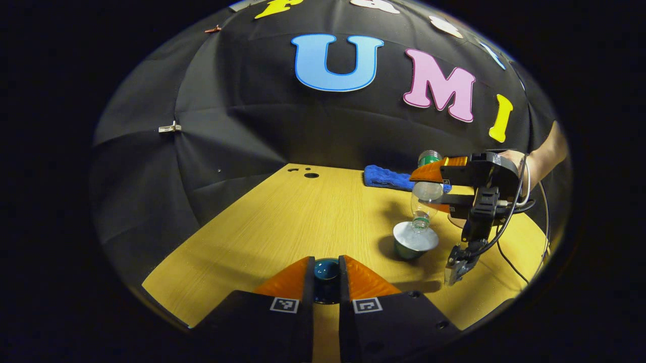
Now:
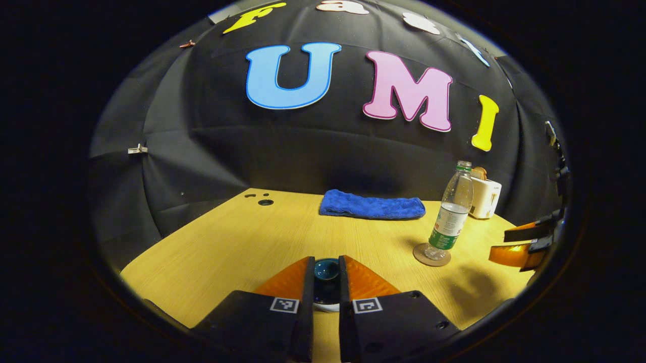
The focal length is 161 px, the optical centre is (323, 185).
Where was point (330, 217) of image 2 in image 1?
[375, 188]
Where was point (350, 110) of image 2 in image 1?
[392, 97]
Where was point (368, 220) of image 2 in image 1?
[408, 192]
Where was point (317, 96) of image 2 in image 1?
[364, 83]
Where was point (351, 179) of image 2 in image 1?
[388, 157]
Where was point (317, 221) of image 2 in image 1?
[364, 191]
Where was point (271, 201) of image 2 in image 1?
[316, 174]
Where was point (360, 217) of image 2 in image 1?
[401, 188]
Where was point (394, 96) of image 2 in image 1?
[429, 88]
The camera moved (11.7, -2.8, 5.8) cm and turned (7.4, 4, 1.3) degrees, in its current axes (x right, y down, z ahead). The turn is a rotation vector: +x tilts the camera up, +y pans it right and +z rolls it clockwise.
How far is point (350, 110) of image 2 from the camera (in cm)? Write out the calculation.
In image 1: (392, 97)
Lens distortion: too large to triangulate
Depth ≈ 45.4 cm
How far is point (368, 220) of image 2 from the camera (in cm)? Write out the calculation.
In image 1: (408, 192)
Lens distortion: too large to triangulate
Depth ≈ 43.5 cm
